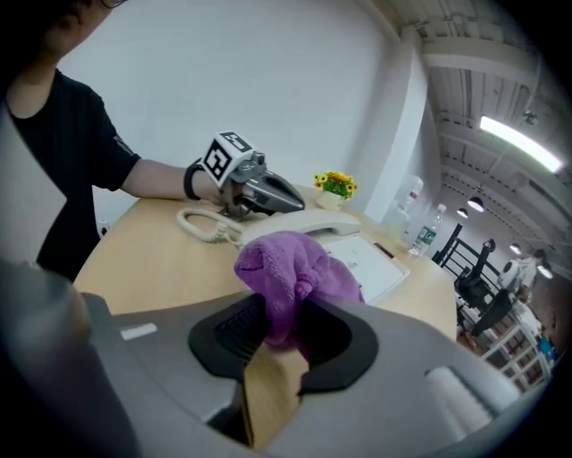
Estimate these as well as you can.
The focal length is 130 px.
[request] whats closer to the camera the cloth near x=290, y=267 or the phone near x=366, y=260
[reply] The cloth.
[request] Give me the direct distance from the cloth near x=290, y=267 to the point at x=256, y=207.
[reply] Around 21.5cm.
[request] How far does the point at x=339, y=258 lie from the point of view of this shot?
[reply] Around 17.2cm.
[request] What depth would a depth sensor at the camera report for the point at x=285, y=344?
[reply] Around 9.4cm.
[request] In this image, is the point at x=295, y=148 over 200cm away from the camera?
[reply] No.
[request] Looking at this photo, what's the depth of the point at x=298, y=336?
[reply] Around 9.0cm.
[request] Let me check the distance from the point at x=285, y=344 to the phone near x=366, y=260.
[reply] Around 14.7cm.
